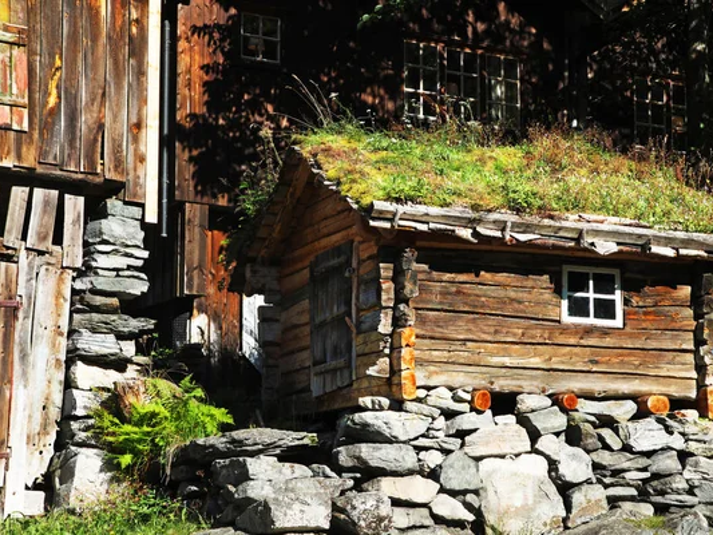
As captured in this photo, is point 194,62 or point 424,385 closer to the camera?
point 424,385

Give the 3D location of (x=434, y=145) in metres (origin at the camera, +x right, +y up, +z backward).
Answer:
(0.94, 1.49, -15.13)

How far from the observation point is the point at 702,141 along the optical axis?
1913 cm

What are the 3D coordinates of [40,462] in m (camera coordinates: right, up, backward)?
(-3.60, -2.22, -14.16)

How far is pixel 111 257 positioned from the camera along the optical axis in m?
14.9

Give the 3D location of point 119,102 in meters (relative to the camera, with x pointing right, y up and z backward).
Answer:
(-2.88, 2.01, -15.10)

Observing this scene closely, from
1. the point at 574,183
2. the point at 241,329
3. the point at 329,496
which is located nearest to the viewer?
the point at 329,496

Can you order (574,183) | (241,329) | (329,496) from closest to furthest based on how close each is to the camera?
1. (329,496)
2. (574,183)
3. (241,329)

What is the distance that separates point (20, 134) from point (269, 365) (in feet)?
14.4

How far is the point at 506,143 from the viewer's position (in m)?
17.8

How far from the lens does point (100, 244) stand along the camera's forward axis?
48.8ft

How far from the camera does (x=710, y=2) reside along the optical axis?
19.9 meters

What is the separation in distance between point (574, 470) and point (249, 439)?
356cm

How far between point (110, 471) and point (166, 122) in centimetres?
665

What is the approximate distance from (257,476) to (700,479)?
5172 millimetres

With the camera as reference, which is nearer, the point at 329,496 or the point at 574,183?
the point at 329,496

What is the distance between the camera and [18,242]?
1430cm

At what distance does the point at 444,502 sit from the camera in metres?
12.9

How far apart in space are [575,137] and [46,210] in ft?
23.0

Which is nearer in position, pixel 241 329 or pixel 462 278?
pixel 462 278

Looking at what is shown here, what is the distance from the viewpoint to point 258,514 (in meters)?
11.9

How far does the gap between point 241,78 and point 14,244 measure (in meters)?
6.02

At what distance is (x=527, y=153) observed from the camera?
50.8 feet
